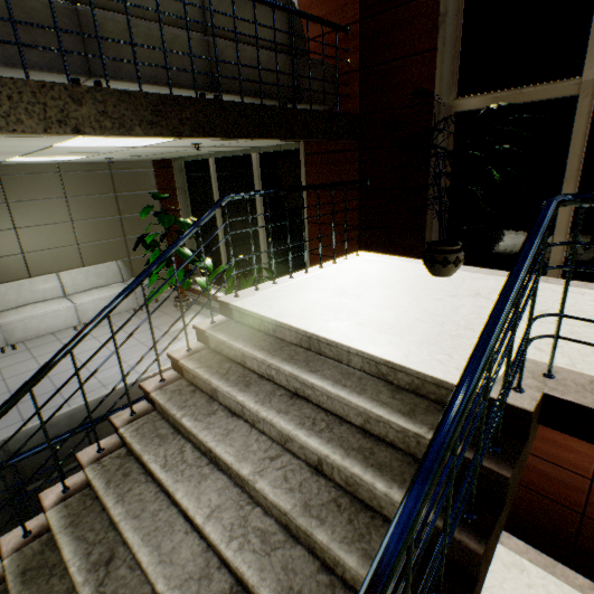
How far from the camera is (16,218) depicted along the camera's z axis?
277 inches

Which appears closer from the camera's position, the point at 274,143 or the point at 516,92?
the point at 516,92

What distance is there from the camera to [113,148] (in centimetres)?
459

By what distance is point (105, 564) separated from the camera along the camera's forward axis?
221cm

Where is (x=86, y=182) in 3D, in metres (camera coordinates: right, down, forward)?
(-4.53, -2.46, 7.76)

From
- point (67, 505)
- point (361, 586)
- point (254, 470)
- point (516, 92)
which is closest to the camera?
point (361, 586)

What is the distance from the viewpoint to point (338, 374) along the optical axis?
2446 millimetres

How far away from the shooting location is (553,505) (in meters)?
4.18

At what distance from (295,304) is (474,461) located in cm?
202

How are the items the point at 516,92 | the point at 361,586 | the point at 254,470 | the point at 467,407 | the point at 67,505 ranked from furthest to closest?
the point at 516,92 > the point at 67,505 > the point at 254,470 > the point at 467,407 > the point at 361,586

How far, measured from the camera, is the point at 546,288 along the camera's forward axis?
3.29 metres

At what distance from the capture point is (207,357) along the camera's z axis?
3.14 metres

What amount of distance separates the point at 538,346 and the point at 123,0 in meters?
3.87

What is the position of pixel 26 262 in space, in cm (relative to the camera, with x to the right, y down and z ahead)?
(-547, -70, 729)

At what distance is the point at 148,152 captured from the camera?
5.78 metres

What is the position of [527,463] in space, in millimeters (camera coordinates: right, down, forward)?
(2754, 1990, 4258)

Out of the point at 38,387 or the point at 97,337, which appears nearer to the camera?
the point at 38,387

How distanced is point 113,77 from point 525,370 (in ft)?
11.5

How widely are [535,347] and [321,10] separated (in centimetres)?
468

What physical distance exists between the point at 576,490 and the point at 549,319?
2658 millimetres

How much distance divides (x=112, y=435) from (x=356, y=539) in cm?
227

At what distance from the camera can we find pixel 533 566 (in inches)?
170

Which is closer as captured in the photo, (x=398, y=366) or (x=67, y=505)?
(x=398, y=366)
